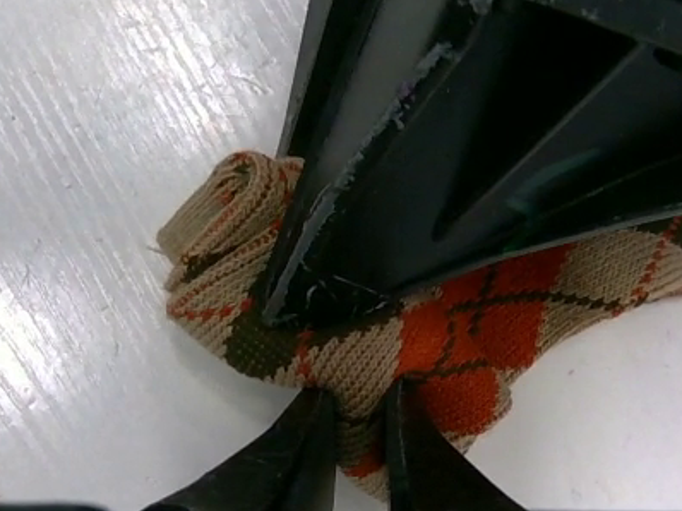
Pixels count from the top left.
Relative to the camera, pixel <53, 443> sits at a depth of 14.7 centimeters.
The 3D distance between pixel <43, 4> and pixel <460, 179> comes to 10.9 centimeters.
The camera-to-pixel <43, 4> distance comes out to 15.7 centimeters.
